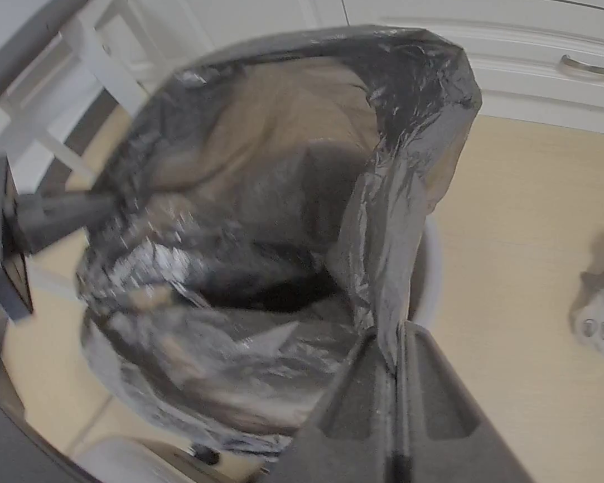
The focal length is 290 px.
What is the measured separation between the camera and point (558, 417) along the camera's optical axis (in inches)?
10.59

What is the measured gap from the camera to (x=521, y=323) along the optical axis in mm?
329

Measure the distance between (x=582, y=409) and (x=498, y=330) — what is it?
0.173 m

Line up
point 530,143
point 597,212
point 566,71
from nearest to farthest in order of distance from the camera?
1. point 566,71
2. point 597,212
3. point 530,143

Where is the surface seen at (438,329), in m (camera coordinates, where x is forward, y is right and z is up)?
(0.379, 0.183, -0.131)

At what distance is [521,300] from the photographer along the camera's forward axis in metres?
0.338

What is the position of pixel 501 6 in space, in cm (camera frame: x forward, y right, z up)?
(23.2, 24.5, 30.3)

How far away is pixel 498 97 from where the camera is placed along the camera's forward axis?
0.382 metres

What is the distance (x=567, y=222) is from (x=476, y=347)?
249mm

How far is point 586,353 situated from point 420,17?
0.552 meters

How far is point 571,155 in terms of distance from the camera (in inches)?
13.73

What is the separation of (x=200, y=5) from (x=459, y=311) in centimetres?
70.5

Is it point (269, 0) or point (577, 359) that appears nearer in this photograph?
point (577, 359)

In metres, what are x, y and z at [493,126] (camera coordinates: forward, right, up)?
(0.428, 0.353, 0.207)

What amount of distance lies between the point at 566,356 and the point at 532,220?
214 mm

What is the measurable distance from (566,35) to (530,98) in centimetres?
14.5

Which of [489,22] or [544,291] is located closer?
[489,22]

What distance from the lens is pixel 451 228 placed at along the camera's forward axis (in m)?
0.413

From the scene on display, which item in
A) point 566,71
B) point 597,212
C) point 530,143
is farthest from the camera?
point 530,143

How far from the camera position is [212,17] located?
0.472 m

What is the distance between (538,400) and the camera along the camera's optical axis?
0.948 feet

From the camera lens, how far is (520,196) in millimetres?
377

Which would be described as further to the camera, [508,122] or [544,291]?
[508,122]
